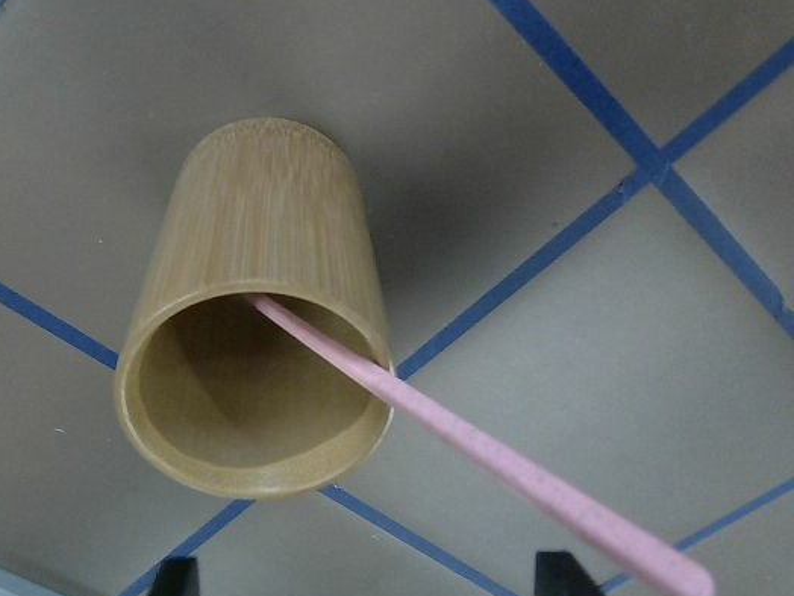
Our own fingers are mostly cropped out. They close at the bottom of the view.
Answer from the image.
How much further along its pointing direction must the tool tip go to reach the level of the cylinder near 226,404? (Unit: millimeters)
94 millimeters
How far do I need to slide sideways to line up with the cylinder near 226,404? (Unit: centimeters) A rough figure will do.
left 4 centimeters
